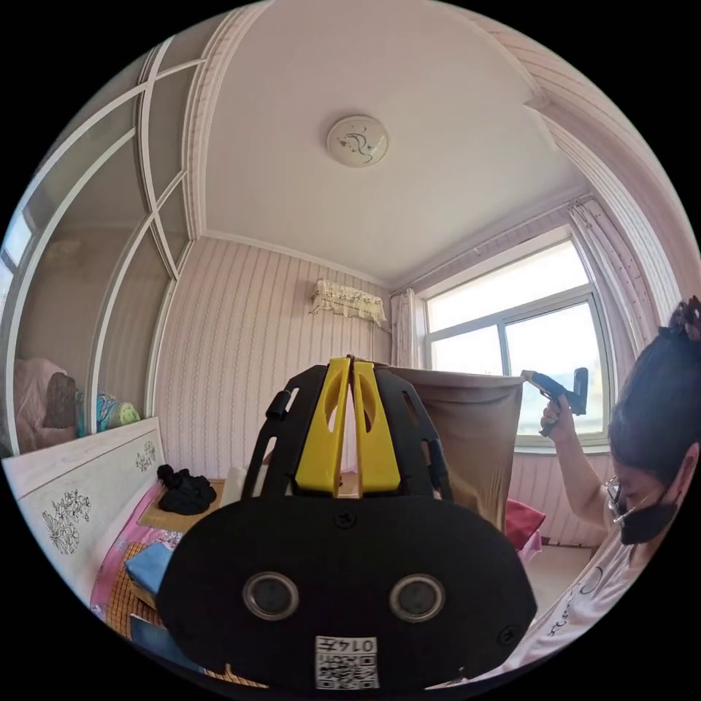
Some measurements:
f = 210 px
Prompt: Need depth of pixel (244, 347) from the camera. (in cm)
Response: It's 228.0 centimetres away.

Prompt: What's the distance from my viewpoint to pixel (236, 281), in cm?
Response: It's 236.0 centimetres away.

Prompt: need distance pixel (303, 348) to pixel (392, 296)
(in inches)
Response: About 74.2 inches, straight-line.

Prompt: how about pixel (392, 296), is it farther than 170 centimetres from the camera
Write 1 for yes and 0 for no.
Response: 1

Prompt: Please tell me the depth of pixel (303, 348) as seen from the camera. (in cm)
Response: Close to 265.2 centimetres.

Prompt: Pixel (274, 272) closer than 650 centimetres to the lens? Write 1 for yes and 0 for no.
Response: 1

